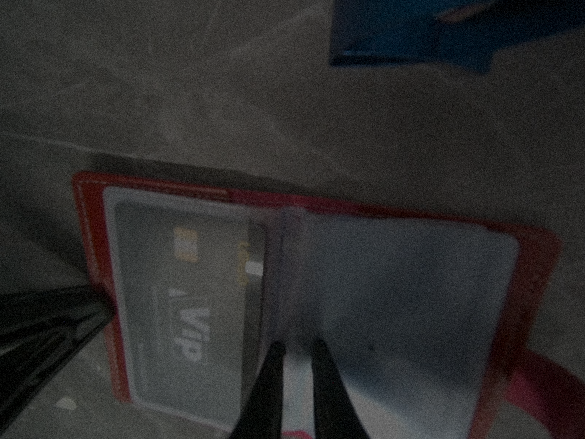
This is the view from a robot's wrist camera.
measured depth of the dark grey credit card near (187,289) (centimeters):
10
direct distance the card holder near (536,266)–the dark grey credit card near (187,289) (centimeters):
12
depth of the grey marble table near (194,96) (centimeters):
8
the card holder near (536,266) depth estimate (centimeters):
8
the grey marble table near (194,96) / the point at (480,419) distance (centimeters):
15
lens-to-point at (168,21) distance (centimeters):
7
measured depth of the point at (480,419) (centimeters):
9
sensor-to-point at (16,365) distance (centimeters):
9
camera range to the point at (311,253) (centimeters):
9
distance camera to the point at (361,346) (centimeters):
9
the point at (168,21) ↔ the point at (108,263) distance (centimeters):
9
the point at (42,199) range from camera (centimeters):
10
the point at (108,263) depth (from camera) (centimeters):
10
